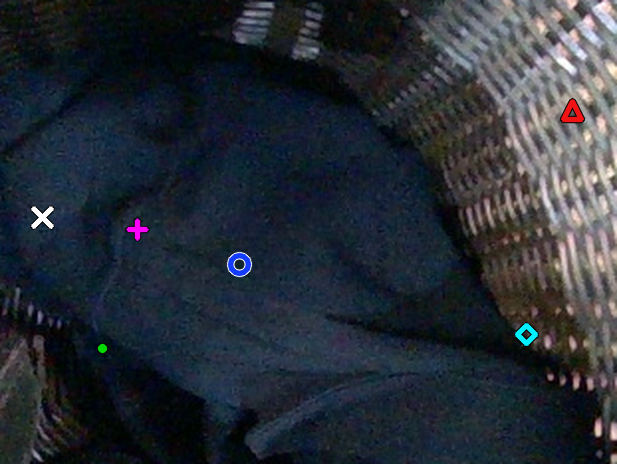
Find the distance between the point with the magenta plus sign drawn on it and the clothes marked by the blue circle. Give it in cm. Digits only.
5.0

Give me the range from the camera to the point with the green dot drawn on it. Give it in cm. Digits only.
38.7

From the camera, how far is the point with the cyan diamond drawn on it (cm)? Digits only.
35.6

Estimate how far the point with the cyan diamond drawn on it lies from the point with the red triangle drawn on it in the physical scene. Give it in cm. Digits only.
11.4

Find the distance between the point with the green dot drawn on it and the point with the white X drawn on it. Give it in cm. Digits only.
7.1

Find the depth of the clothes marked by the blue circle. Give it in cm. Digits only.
32.6

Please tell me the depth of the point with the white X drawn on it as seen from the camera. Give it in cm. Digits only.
36.7

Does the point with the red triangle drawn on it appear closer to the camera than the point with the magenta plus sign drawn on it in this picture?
Yes.

